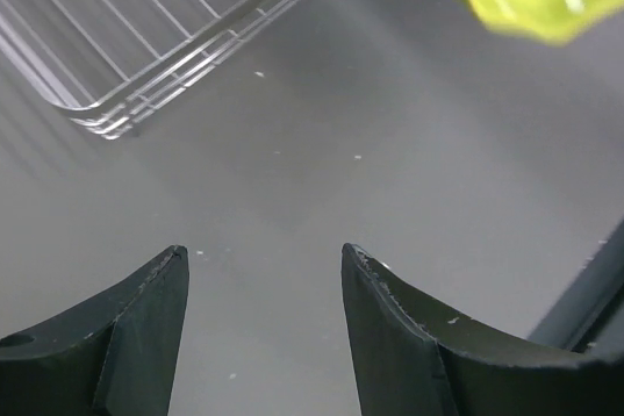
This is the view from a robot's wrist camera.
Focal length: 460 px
fingertip-to-dish rack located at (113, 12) lateral offset: Left: 5.0 inches.
the dish rack axial distance ahead of gripper: 11.1 inches.
